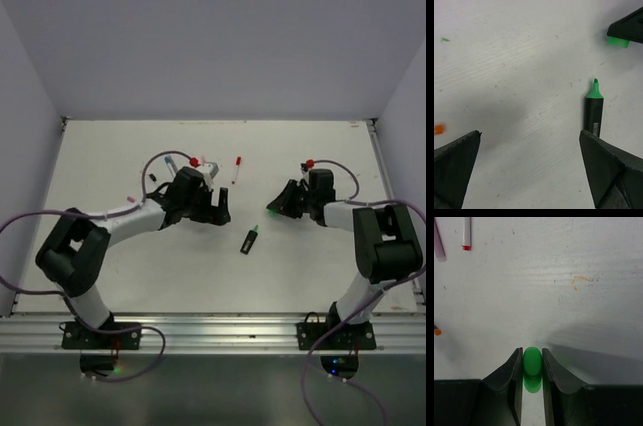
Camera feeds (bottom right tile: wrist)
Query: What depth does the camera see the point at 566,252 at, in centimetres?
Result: About 13.1 cm.
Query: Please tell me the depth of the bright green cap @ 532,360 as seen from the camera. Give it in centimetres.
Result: About 12.6 cm.
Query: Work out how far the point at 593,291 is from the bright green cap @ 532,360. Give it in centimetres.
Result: About 6.7 cm.
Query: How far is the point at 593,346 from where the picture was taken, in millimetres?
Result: About 131 mm.
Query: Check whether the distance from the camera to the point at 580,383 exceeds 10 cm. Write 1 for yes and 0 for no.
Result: 0
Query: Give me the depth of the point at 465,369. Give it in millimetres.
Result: About 274 mm.
